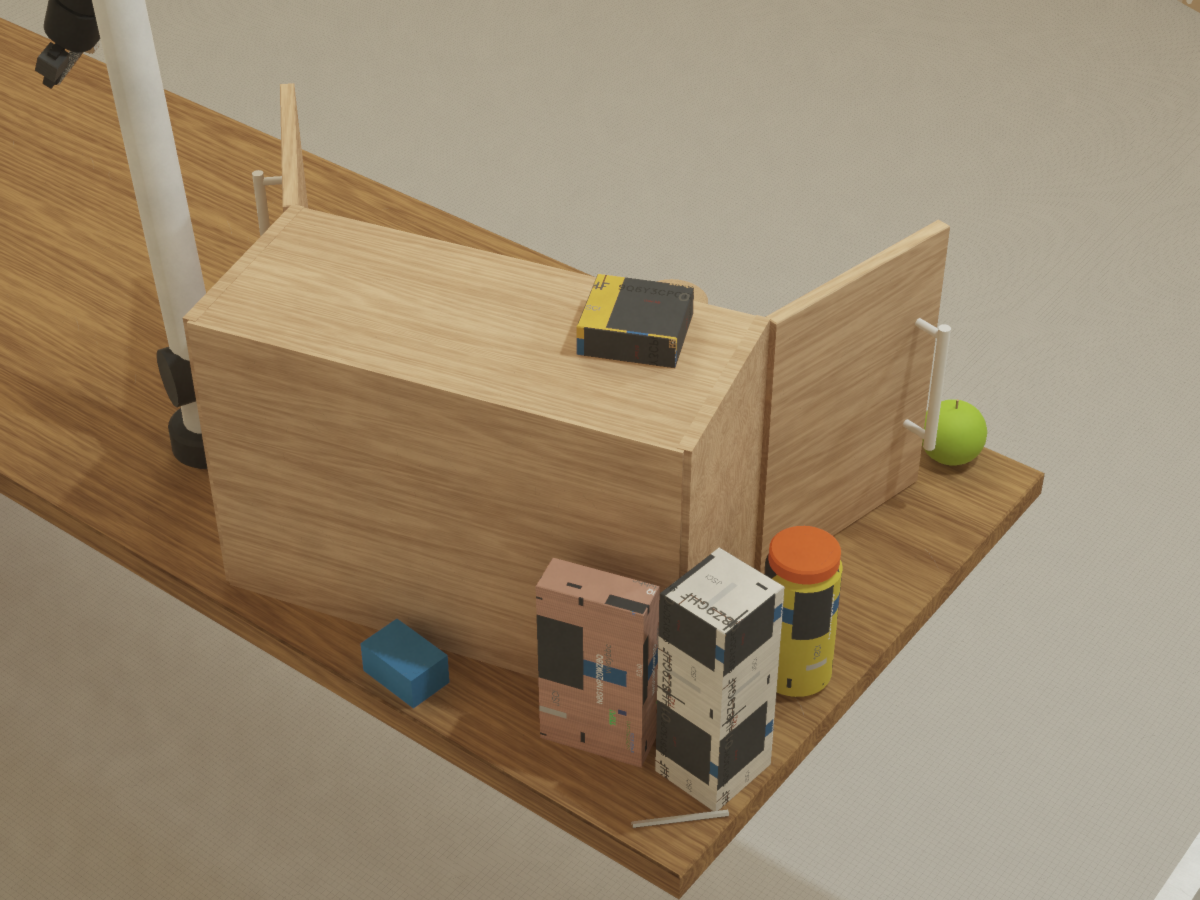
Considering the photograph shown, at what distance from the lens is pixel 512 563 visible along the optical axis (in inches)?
66.88

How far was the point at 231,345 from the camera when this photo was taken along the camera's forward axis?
65.79 inches

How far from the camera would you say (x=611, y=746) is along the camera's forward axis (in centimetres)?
169.5

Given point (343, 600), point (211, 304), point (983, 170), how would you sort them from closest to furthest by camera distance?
point (211, 304), point (343, 600), point (983, 170)

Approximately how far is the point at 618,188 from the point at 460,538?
7.463ft

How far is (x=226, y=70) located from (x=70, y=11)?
7.841 feet

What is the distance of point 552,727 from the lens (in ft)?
5.606

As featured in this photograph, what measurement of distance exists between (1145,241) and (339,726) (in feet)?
5.962

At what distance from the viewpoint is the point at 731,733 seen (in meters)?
1.615

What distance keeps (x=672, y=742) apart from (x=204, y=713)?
4.488 feet

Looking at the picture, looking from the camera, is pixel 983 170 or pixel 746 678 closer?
pixel 746 678

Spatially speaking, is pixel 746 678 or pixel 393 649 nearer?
pixel 746 678

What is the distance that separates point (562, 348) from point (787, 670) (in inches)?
13.41

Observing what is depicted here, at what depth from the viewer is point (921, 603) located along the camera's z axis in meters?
1.847

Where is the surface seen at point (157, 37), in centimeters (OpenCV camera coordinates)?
(-94.6, -88.2, 435.7)

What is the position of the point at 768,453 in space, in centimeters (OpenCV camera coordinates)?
(14.6, 0.3, 176.2)

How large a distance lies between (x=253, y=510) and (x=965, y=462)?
68.6 centimetres

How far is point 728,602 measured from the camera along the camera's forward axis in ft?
5.098

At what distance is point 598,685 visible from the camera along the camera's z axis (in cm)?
165.4

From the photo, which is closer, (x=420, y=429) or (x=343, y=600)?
(x=420, y=429)

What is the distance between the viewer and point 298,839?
106.17 inches

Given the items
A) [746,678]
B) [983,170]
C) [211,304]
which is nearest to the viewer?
[746,678]

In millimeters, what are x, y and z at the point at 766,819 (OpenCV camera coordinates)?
(222, 493, 2721)
